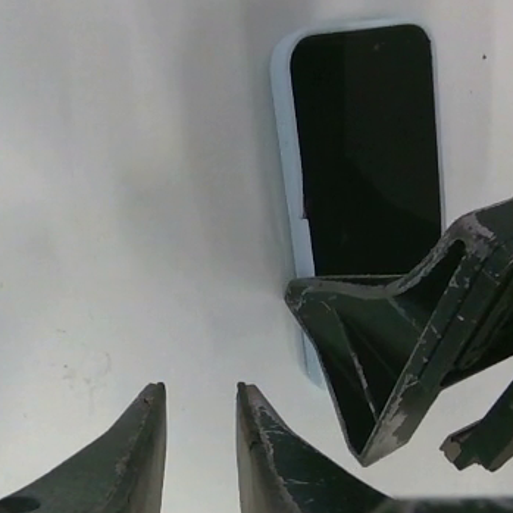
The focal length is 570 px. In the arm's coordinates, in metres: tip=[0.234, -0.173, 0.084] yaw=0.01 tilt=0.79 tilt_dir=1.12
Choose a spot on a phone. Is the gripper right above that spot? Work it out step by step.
Phone: at (352, 84)
Going straight down, the gripper lands at: (119, 345)
Gap right in the image ≈ 0.094 m
Gap up in the image ≈ 0.099 m
Image right, in the arm's axes = (cos(yaw), sin(yaw)) = (cos(0.01), sin(0.01)) = (1.000, 0.010)
Image up, in the arm's axes = (-sin(yaw), cos(yaw)) = (-0.010, 1.000)
Move = gap right × image right + gap up × image up = 0.094 × (1.000, 0.010) + 0.099 × (-0.010, 1.000) = (0.093, 0.100) m
Target = tip + move = (0.234, -0.173) + (0.093, 0.100) = (0.327, -0.073) m
Length of the move = √(0.093² + 0.100²) = 0.137 m
Lined up (within 0.02 m)? 0.137 ≥ 0.02, so no
